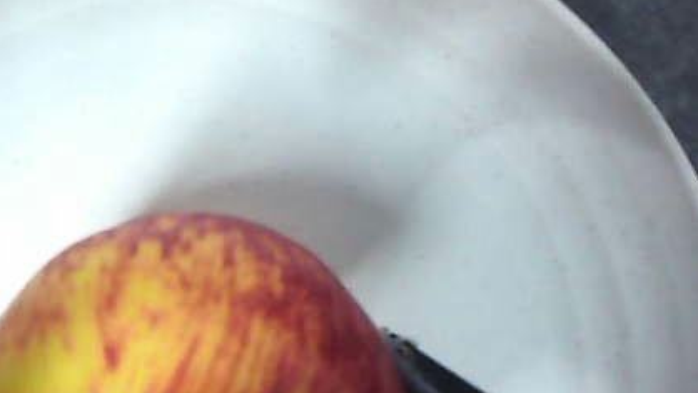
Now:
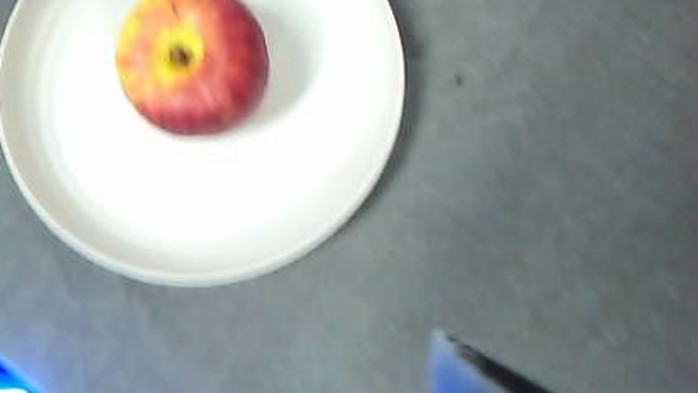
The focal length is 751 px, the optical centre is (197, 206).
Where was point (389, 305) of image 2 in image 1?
out of view
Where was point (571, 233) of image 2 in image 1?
out of view
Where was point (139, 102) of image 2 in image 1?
out of view
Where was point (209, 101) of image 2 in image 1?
out of view
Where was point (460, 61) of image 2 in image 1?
out of view
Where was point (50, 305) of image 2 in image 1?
out of view
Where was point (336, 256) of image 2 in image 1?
out of view
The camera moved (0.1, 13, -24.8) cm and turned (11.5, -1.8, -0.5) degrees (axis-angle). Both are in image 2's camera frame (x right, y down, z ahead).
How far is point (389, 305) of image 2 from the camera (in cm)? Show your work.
Match in image 1: out of view, so can't triangulate
Depth ≈ 36.7 cm
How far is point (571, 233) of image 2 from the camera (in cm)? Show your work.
Match in image 1: out of view, so can't triangulate
Depth ≈ 36.0 cm
